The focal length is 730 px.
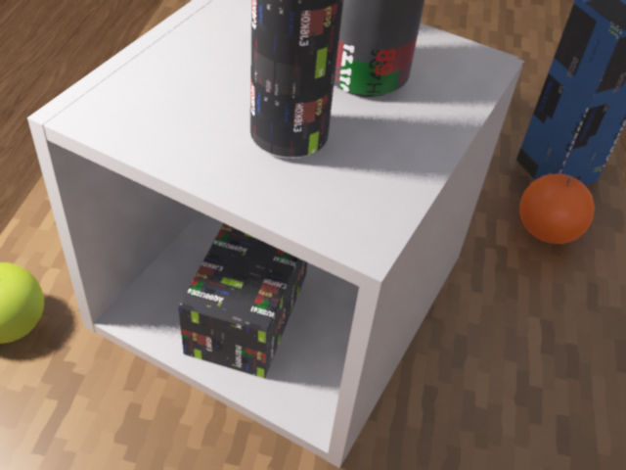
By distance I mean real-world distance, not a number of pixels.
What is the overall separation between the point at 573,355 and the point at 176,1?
0.734 metres

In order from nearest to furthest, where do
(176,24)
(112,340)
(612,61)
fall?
1. (176,24)
2. (112,340)
3. (612,61)

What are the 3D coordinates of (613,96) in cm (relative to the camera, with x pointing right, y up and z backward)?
(30.6, 14.1, -74.0)

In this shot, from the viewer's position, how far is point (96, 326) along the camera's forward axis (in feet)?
2.131

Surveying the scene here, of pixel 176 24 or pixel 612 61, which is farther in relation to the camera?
pixel 612 61

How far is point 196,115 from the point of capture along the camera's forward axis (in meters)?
0.504

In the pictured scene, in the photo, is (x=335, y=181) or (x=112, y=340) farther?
(x=112, y=340)

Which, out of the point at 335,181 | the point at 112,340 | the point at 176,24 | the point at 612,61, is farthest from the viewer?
the point at 612,61

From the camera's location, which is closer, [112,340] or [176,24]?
[176,24]

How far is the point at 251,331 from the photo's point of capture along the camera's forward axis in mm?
579

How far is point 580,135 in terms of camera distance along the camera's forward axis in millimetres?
765

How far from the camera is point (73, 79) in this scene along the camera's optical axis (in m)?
2.062

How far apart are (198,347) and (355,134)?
9.38 inches

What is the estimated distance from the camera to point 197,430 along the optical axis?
23.66 inches

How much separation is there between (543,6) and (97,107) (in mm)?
842

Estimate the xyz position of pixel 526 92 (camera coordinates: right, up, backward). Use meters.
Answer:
(0.283, 0.188, -0.963)

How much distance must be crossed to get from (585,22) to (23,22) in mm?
1972

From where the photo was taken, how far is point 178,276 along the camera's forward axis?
0.693 m

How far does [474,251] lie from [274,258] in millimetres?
244

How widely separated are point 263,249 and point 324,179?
0.584 ft

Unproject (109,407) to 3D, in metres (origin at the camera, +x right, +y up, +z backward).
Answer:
(-0.171, -0.145, -0.609)

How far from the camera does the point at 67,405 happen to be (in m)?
0.607

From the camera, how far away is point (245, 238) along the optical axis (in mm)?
639
